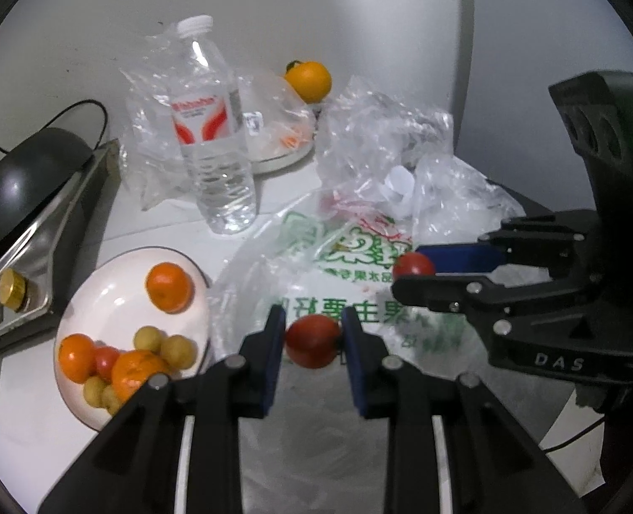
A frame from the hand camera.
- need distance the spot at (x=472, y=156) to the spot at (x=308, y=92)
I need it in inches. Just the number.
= 16.6
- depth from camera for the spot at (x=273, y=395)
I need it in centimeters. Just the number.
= 7.8
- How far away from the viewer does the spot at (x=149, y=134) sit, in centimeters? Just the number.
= 23.6
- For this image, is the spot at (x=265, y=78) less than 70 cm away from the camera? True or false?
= True
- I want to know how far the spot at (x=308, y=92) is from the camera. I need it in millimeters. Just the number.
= 416
